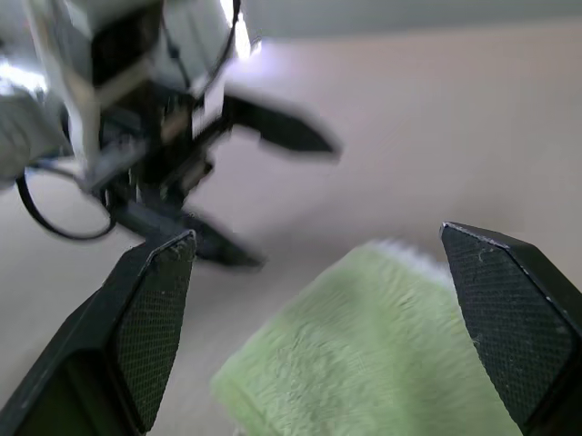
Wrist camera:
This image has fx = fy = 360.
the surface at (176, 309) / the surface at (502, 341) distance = 7.2 cm
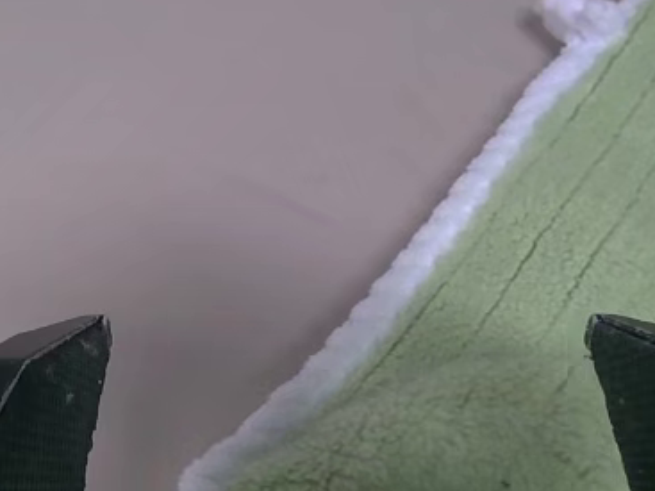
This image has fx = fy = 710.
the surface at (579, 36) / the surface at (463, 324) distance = 10.9 cm
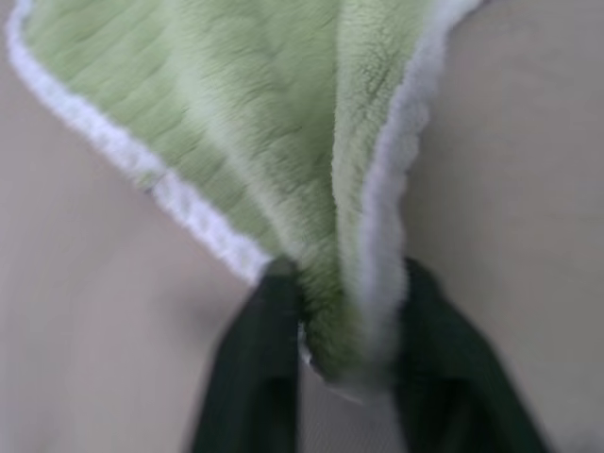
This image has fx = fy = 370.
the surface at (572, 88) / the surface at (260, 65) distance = 8.6 cm
